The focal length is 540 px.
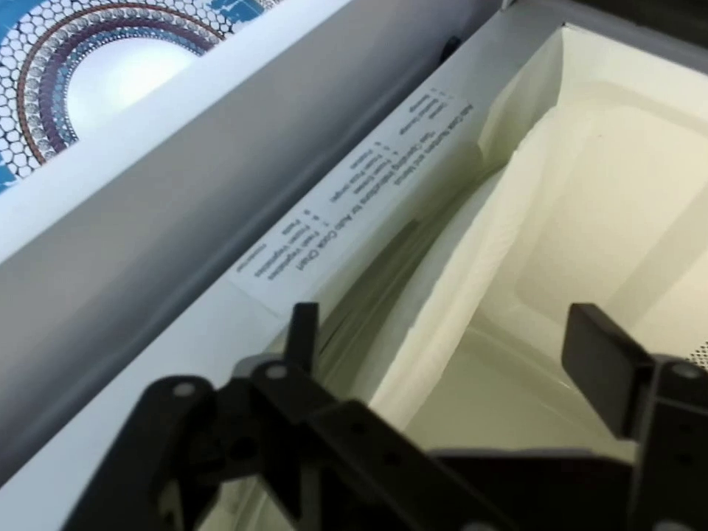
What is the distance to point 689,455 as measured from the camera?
0.087 m

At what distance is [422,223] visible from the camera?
0.226 m

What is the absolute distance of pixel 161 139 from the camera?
6.10 inches

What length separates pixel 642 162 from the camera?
287 millimetres

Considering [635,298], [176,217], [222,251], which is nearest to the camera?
[176,217]

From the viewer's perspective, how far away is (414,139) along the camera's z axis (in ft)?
0.721

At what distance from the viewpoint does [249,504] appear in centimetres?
20.3

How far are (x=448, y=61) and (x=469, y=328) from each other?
26.1 cm

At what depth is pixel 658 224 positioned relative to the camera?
30.3 cm

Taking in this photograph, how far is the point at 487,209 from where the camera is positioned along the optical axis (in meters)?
0.231

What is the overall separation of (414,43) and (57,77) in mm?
446

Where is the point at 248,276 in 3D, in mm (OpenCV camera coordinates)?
(-35, 4, 179)

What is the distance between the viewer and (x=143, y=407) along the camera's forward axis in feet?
0.344

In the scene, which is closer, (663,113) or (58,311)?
(58,311)

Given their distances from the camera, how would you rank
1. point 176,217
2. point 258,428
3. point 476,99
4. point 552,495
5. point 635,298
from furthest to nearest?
point 635,298 → point 476,99 → point 176,217 → point 258,428 → point 552,495

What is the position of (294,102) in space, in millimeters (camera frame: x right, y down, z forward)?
(-22, -60, 199)

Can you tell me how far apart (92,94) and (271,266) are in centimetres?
47.9

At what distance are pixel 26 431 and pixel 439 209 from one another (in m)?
0.170

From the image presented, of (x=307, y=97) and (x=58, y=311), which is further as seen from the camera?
(x=307, y=97)

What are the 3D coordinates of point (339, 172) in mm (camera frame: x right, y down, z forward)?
(-6, -36, 208)

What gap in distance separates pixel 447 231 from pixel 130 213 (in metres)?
0.121

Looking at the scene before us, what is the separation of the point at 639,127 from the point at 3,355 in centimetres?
28.7

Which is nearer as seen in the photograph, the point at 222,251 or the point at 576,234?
the point at 222,251
